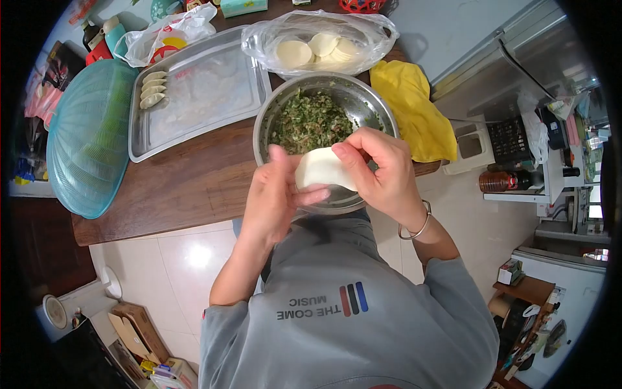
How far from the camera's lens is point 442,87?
1.132 feet

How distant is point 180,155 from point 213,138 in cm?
8.4

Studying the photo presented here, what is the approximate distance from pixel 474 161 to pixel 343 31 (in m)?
1.09

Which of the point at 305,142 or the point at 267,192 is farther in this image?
the point at 305,142

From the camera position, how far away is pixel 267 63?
0.966 ft

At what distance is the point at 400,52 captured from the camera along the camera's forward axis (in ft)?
1.30

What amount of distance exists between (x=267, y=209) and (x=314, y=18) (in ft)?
1.16

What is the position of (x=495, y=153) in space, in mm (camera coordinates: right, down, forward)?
(950, -172, 702)

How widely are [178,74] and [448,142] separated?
72.1 centimetres

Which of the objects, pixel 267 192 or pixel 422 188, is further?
pixel 422 188

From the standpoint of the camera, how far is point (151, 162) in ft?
1.08

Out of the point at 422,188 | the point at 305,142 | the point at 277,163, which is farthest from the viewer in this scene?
the point at 422,188

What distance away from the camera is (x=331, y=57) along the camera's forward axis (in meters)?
0.34

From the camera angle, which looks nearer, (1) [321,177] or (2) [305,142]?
(1) [321,177]

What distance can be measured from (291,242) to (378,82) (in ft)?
1.34

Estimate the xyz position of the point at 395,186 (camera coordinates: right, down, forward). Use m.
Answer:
(0.080, 0.000, 0.185)

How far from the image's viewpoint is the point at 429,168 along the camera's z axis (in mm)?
387

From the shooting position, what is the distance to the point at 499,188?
1.04 metres

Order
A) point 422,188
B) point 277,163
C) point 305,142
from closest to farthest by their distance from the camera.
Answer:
point 277,163 < point 305,142 < point 422,188

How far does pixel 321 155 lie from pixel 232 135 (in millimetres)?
228

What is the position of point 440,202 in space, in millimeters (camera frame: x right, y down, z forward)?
(893, 110, 1199)

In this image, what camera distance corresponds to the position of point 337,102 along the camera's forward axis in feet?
1.16

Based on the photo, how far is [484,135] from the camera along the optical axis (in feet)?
2.53
